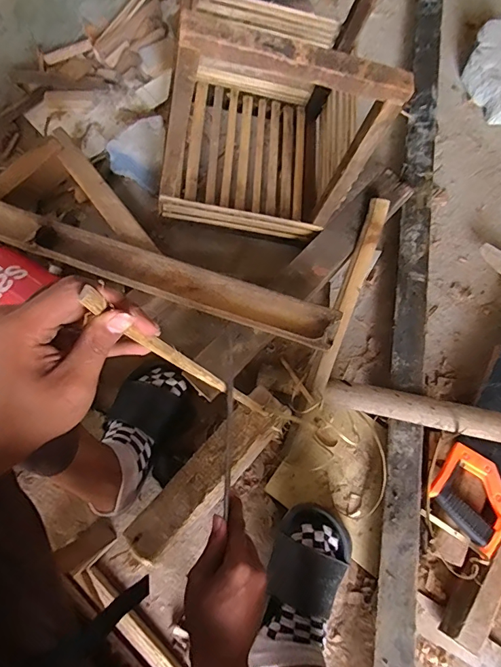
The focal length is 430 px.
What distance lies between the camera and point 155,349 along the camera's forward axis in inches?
13.18

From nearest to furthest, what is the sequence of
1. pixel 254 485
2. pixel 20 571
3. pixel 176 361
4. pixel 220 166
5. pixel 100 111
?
pixel 176 361, pixel 20 571, pixel 254 485, pixel 220 166, pixel 100 111

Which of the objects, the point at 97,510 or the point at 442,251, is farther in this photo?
the point at 442,251

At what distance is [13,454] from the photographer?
0.283 meters

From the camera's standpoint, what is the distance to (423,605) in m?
0.661

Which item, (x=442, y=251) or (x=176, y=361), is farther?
(x=442, y=251)

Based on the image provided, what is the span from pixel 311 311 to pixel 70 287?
44.7 centimetres

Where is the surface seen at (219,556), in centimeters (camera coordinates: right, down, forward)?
(-3.1, 23.1, 44.0)

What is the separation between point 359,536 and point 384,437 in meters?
0.161

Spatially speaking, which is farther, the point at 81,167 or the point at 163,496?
the point at 81,167

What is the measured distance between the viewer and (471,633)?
23.81 inches

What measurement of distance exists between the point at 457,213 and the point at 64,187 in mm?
778

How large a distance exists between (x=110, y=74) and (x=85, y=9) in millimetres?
153

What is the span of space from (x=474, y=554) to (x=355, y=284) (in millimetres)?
454

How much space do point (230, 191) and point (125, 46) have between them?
17.76 inches

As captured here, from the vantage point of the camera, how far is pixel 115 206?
2.416 ft

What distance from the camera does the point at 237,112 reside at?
847 mm

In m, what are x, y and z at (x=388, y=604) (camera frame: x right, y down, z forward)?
(0.201, 0.394, 0.611)

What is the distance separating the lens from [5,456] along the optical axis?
0.924ft

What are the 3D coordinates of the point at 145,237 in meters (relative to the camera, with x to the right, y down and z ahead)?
(-0.176, -0.161, 0.729)

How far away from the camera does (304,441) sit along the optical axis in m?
0.708

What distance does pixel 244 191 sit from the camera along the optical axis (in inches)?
31.33

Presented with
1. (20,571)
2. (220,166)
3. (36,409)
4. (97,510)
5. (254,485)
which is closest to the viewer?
(36,409)
